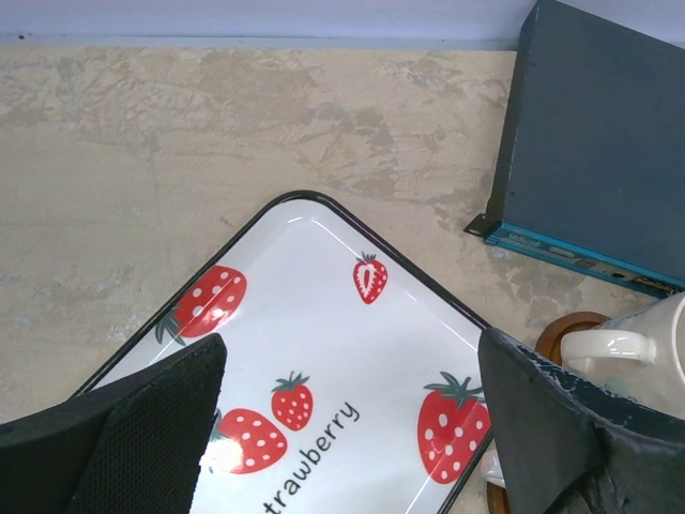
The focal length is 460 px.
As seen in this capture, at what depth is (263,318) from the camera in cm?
38.3

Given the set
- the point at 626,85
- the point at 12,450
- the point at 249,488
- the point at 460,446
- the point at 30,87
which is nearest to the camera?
the point at 12,450

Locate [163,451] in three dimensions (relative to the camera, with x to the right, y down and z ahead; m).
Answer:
(-0.040, 0.043, 0.105)

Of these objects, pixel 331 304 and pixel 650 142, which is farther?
pixel 650 142

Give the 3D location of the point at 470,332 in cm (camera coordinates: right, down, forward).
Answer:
(11.2, 6.6, 39.5)

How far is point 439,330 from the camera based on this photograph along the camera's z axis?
1.294 feet

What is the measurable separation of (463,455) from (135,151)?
0.38 metres

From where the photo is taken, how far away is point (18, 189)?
0.40 metres

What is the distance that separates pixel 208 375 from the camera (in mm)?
133

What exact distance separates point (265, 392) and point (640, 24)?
0.61 metres

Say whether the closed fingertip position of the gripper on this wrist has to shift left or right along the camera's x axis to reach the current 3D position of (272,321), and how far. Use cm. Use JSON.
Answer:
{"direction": "left", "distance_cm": 6.1}

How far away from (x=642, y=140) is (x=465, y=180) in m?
0.18

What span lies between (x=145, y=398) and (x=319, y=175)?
35.3 centimetres

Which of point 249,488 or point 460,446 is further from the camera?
point 460,446

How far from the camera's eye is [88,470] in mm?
79

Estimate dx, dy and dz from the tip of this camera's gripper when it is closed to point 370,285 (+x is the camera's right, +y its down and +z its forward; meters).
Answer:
(0.021, -0.002, 0.253)

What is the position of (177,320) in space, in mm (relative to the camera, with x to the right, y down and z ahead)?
(-130, 50, 374)

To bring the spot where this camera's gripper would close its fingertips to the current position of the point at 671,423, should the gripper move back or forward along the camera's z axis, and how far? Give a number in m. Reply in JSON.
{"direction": "back", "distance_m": 0.078}

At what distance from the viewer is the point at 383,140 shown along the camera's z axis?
454 millimetres

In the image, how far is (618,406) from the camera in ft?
0.26

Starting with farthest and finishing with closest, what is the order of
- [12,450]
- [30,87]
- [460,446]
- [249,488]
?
1. [30,87]
2. [460,446]
3. [249,488]
4. [12,450]

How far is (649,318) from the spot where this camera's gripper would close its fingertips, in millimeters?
242

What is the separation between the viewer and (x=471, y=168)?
45.5 centimetres

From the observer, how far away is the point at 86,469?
3.10 inches

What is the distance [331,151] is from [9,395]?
32.0 cm

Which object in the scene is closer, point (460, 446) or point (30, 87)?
point (460, 446)

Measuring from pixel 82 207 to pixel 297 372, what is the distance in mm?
226
